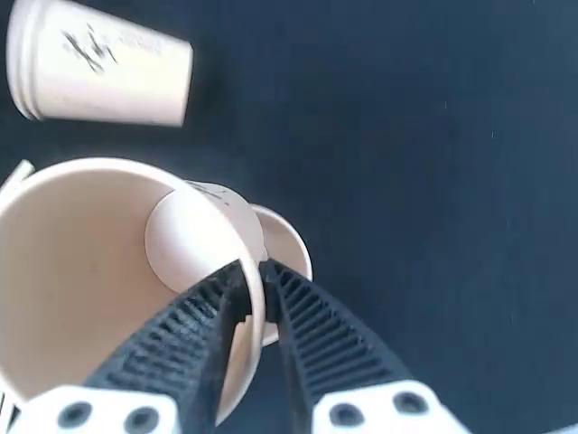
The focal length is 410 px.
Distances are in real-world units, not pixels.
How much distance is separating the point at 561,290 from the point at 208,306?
0.344 m

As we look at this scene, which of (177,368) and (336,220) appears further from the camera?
(336,220)

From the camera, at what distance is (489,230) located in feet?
1.082

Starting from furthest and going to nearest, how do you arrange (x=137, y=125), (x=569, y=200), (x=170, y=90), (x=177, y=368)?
(x=569, y=200)
(x=137, y=125)
(x=170, y=90)
(x=177, y=368)

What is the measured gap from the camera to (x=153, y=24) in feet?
0.954

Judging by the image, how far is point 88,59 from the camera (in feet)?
0.730

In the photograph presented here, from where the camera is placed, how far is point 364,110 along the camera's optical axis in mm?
314

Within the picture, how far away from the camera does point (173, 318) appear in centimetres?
10.2

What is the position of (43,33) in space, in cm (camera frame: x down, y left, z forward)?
(-9.2, 12.4, 21.3)

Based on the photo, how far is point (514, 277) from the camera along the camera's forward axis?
333 mm

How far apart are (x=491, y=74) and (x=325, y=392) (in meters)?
0.330

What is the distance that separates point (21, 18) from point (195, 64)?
11.0cm

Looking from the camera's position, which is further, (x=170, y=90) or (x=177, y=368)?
(x=170, y=90)

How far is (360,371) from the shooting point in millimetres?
86

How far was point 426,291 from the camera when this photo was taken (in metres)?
0.321

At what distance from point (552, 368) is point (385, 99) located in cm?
26.0

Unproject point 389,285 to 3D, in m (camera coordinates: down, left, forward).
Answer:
(0.057, -0.081, 0.315)

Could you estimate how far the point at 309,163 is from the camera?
1.006 ft

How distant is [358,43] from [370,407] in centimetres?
29.3

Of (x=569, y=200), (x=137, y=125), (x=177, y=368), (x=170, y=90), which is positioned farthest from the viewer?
(x=569, y=200)

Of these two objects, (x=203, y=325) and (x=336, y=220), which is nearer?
(x=203, y=325)

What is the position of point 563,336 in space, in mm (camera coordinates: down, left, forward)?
(104, -231, 339)

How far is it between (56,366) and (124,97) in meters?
0.156
